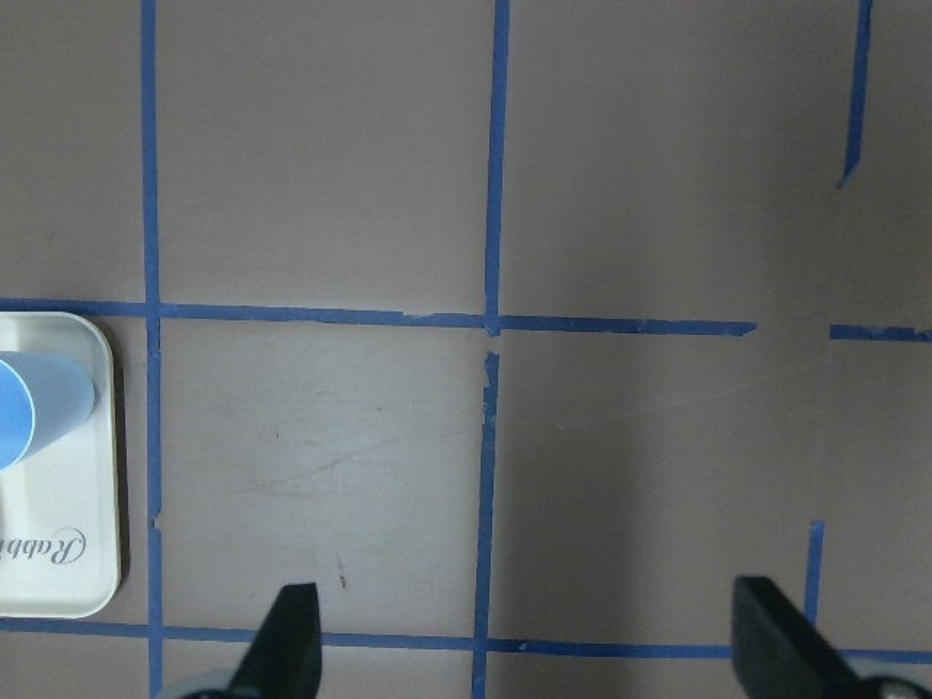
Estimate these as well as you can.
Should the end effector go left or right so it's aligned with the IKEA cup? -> Left
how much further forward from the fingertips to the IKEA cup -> 25.8 centimetres
